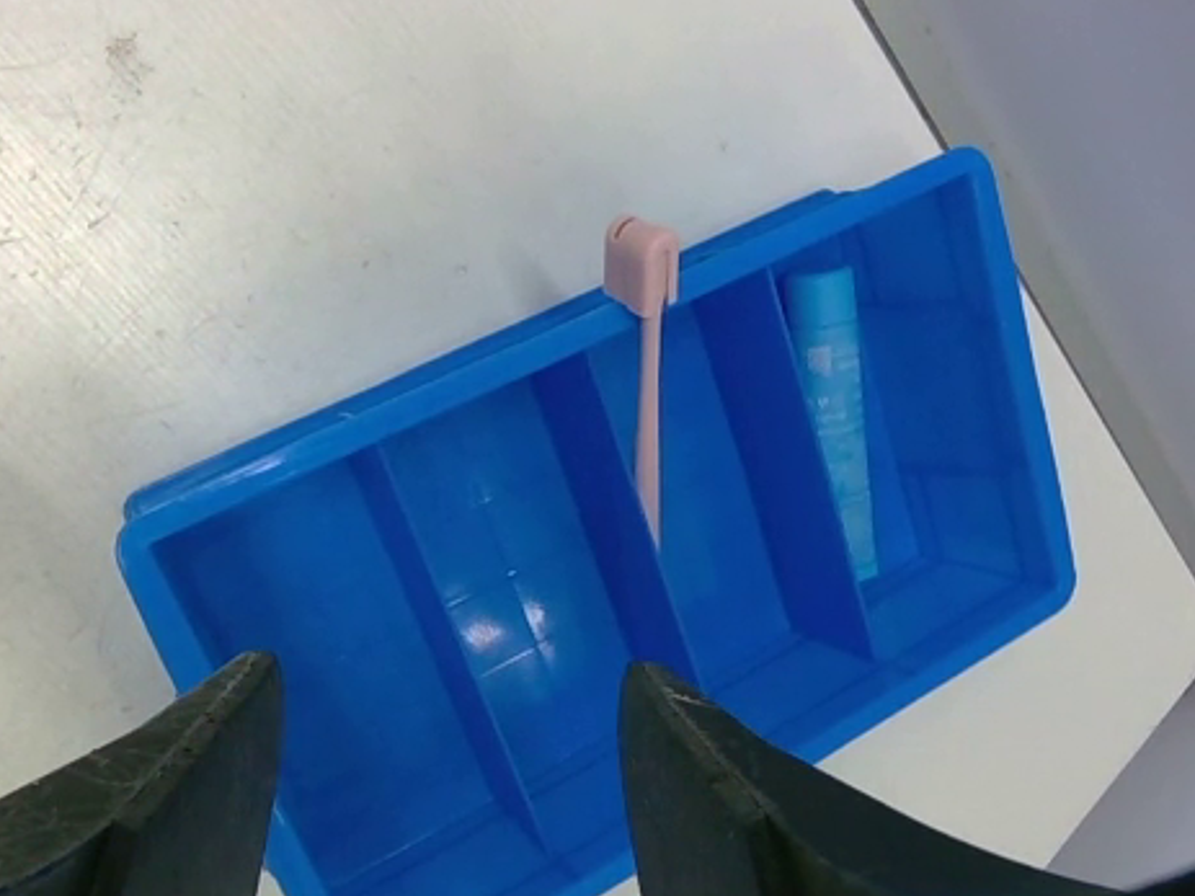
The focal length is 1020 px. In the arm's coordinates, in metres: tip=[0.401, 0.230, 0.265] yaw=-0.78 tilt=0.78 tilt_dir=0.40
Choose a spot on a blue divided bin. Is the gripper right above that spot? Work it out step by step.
Blue divided bin: at (468, 670)
Going straight down, the gripper lands at: (221, 496)
Error right in the image: about 0.082 m
Error up in the image: about -0.062 m
Image right, in the arm's axes = (cos(yaw), sin(yaw)) = (cos(-0.78), sin(-0.78)) = (0.711, -0.703)
Image up, in the arm's axes = (-sin(yaw), cos(yaw)) = (0.703, 0.711)
Move = error right * image right + error up * image up = 0.082 * (0.711, -0.703) + (-0.062) * (0.703, 0.711) = (0.015, -0.102) m
New position = tip + move = (0.401, 0.230) + (0.015, -0.102) = (0.416, 0.128) m
Length of the move = sqrt(0.015^2 + (-0.102)^2) = 0.103 m
Lined up (within 0.02 m)? 0.103 >= 0.02, so no
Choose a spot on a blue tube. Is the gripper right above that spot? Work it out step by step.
Blue tube: at (819, 300)
Going straight down, the gripper lands at: (221, 496)
Error right in the image: about 0.246 m
Error up in the image: about 0.079 m
Image right, in the arm's axes = (cos(yaw), sin(yaw)) = (cos(-0.78), sin(-0.78)) = (0.711, -0.703)
Image up, in the arm's axes = (-sin(yaw), cos(yaw)) = (0.703, 0.711)
Move = error right * image right + error up * image up = 0.246 * (0.711, -0.703) + 0.079 * (0.703, 0.711) = (0.230, -0.117) m
New position = tip + move = (0.401, 0.230) + (0.230, -0.117) = (0.631, 0.113) m
Length of the move = sqrt(0.230^2 + (-0.117)^2) = 0.258 m
Lined up (within 0.02 m)? 0.258 >= 0.02, so no
